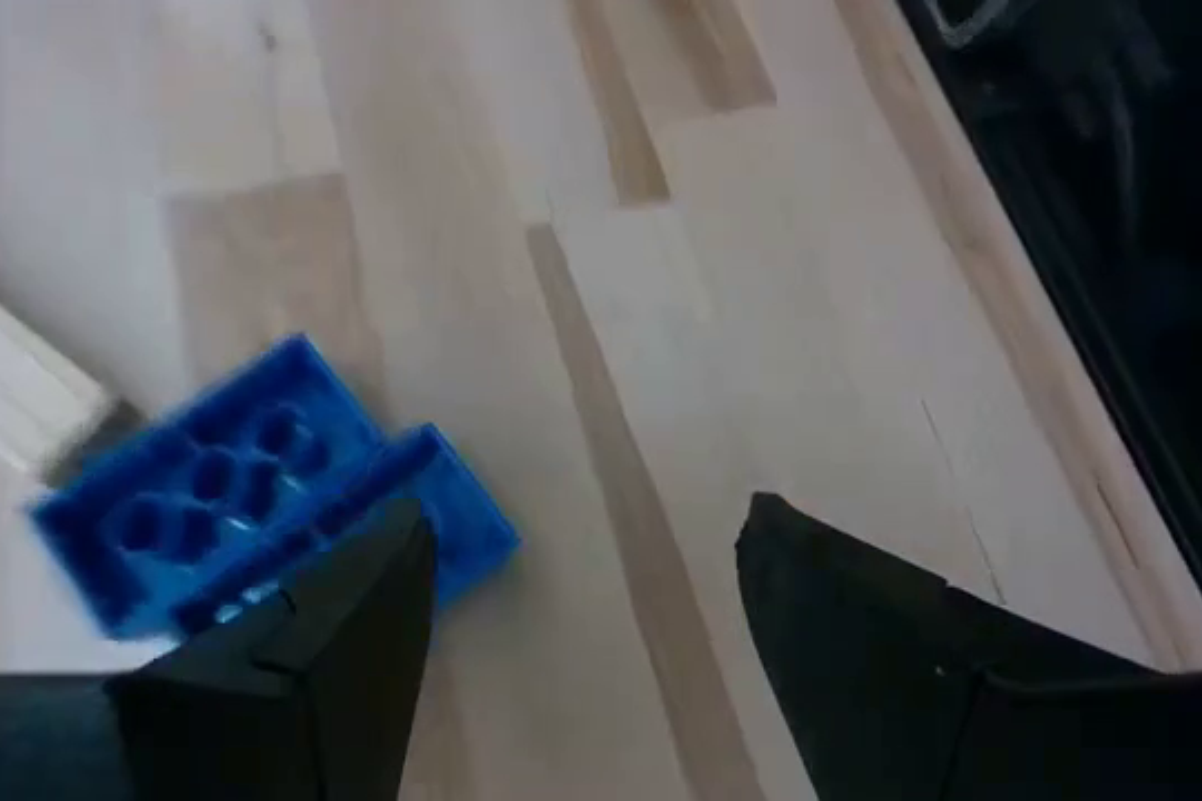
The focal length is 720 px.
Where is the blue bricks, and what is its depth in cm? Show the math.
Position in the image: (245, 477)
Endpoints: (106, 632), (436, 429)
Size in the image = √((436 - 106)² + (632 - 429)²) = 387 px
Real size ≈ 7.1 cm
Depth = focal length × real size / size in the image = 720 × 7.1 / 387 = 13.2 cm
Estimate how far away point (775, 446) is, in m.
0.180
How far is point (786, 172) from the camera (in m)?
0.207
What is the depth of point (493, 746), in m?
0.153
